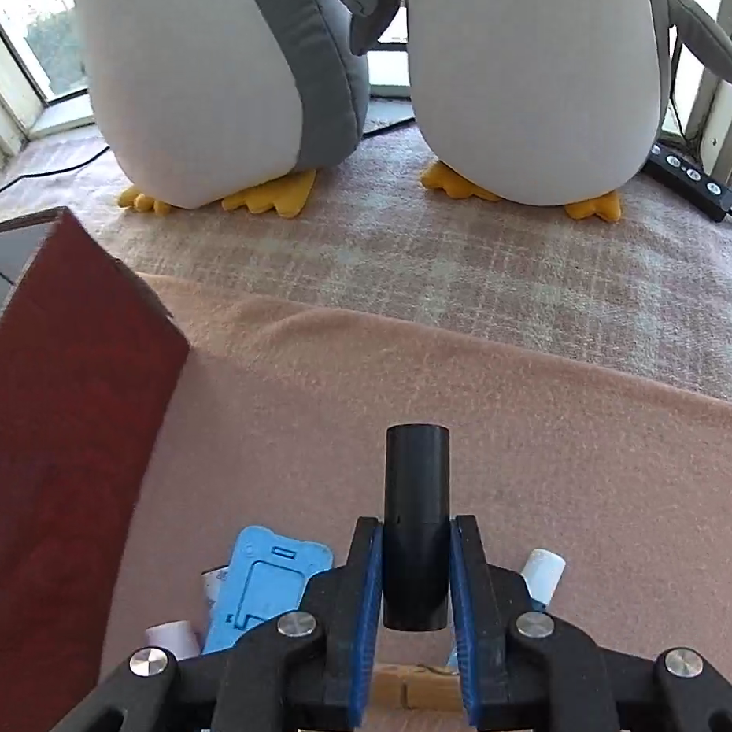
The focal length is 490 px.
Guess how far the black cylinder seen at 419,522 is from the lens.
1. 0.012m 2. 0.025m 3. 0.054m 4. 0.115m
4.
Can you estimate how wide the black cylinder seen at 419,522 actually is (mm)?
16mm
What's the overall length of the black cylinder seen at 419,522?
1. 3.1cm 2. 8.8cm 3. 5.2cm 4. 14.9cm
3.
